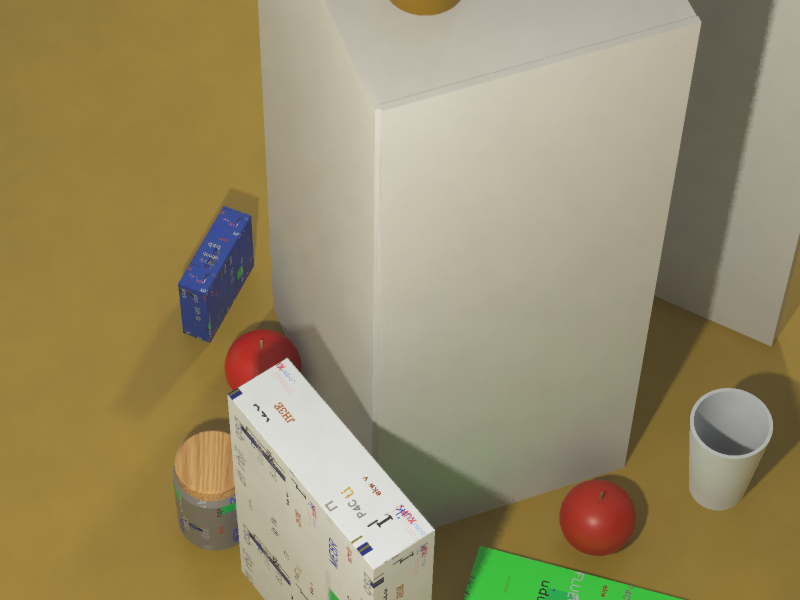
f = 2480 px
Is the point at column 284, row 115 nearer than 10 ft to the camera or not?
Answer:
yep
So is the jar seen at column 206, row 491 further from the camera than 2.8 ft, would you say?
Answer:
yep
Quick check: how far is the point at column 284, row 115 from the box seen at column 216, row 274 (feet)?
Answer:
Looks like 0.9 ft.
How far back from the lens is the box seen at column 216, row 274 (feet)?
Answer:
The camera is 6.9 ft from the box seen at column 216, row 274.
How far apart, point to point, are the point at column 32, row 240 and the point at column 594, row 398 (feet)?
Answer:
Approximately 1.8 ft.
How far back from the lens is the cup seen at column 726, row 445 (feet)?
Answer:
It's 6.7 ft away.
Okay, the point at column 647, row 264 versus the point at column 32, row 240: which one's closer to the camera?
Answer:
The point at column 647, row 264, I think.
